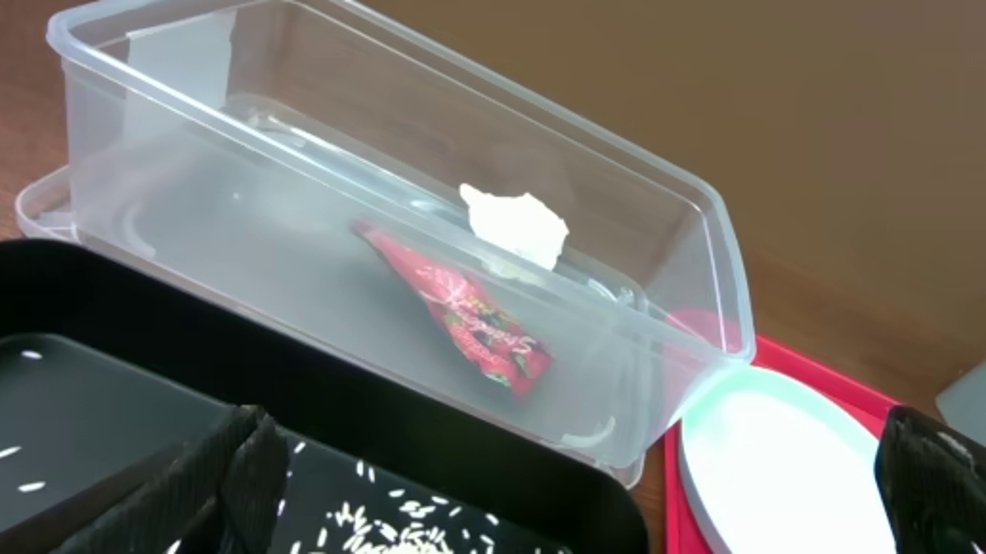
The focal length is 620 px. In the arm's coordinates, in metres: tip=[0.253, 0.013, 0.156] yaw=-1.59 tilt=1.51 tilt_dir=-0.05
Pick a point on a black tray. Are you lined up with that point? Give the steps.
Black tray: at (153, 358)
Going straight down, the gripper lands: below the image
Error right in the image ≈ -0.110 m
Error up in the image ≈ 0.118 m
Image right, in the arm's axes = (cos(yaw), sin(yaw)) = (cos(-1.59), sin(-1.59)) = (-0.019, -1.000)
Image up, in the arm's axes = (-sin(yaw), cos(yaw)) = (1.000, -0.019)
Move = error right × image right + error up × image up = -0.110 × (-0.019, -1.000) + 0.118 × (1.000, -0.019) = (0.120, 0.108) m
Target = tip + move = (0.253, 0.013) + (0.120, 0.108) = (0.373, 0.121) m
Length of the move = √(0.120² + 0.108²) = 0.161 m
Lined up (within 0.02 m)? 0.161 ≥ 0.02, so no
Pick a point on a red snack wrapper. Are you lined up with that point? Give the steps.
Red snack wrapper: at (497, 348)
Going straight down, the gripper lands: below the image
Error right in the image ≈ 0.018 m
Error up in the image ≈ 0.148 m
Image right, in the arm's axes = (cos(yaw), sin(yaw)) = (cos(-1.59), sin(-1.59)) = (-0.019, -1.000)
Image up, in the arm's axes = (-sin(yaw), cos(yaw)) = (1.000, -0.019)
Move = error right × image right + error up × image up = 0.018 × (-0.019, -1.000) + 0.148 × (1.000, -0.019) = (0.148, -0.021) m
Target = tip + move = (0.253, 0.013) + (0.148, -0.021) = (0.401, -0.008) m
Length of the move = √(0.148² + (-0.021)²) = 0.149 m
Lined up (within 0.02 m)? 0.149 ≥ 0.02, so no
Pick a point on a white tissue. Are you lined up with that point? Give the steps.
White tissue: at (514, 224)
Going straight down, the gripper lands: below the image
Error right in the image ≈ 0.015 m
Error up in the image ≈ 0.258 m
Image right, in the arm's axes = (cos(yaw), sin(yaw)) = (cos(-1.59), sin(-1.59)) = (-0.019, -1.000)
Image up, in the arm's axes = (-sin(yaw), cos(yaw)) = (1.000, -0.019)
Move = error right × image right + error up × image up = 0.015 × (-0.019, -1.000) + 0.258 × (1.000, -0.019) = (0.258, -0.020) m
Target = tip + move = (0.253, 0.013) + (0.258, -0.020) = (0.511, -0.007) m
Length of the move = √(0.258² + (-0.020)²) = 0.259 m
Lined up (within 0.02 m)? 0.259 ≥ 0.02, so no
